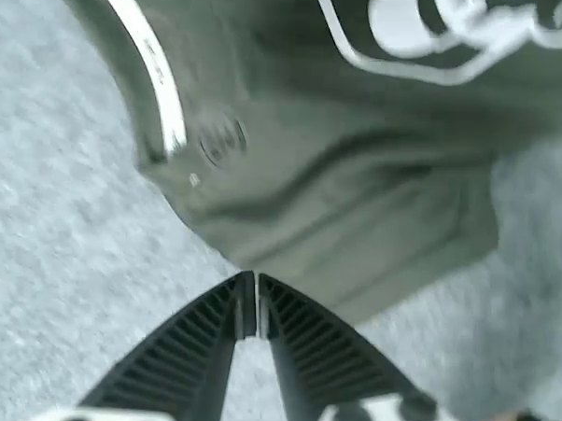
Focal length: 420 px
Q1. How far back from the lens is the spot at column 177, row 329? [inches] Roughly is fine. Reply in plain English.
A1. The spot at column 177, row 329 sits 4 in from the camera.

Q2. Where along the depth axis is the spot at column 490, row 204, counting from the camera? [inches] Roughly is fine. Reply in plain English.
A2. From the lens, the spot at column 490, row 204 is about 8 in away.

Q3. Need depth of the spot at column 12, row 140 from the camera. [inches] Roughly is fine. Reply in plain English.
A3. The estimated depth of the spot at column 12, row 140 from the camera is 7 in.

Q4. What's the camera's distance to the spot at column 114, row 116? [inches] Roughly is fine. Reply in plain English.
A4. The camera depth at the spot at column 114, row 116 is 7 in.

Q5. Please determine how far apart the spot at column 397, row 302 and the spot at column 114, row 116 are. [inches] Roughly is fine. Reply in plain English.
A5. The 3D distance between the spot at column 397, row 302 and the spot at column 114, row 116 comes to 6 in.

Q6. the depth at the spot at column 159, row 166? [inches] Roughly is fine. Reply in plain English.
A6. The depth of the spot at column 159, row 166 is 7 in.

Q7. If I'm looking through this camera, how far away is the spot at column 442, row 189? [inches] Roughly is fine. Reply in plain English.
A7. The distance between the lens and the spot at column 442, row 189 is 7 in.

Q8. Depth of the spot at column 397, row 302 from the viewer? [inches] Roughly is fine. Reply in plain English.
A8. From the look of it, the spot at column 397, row 302 is 8 in from the camera.

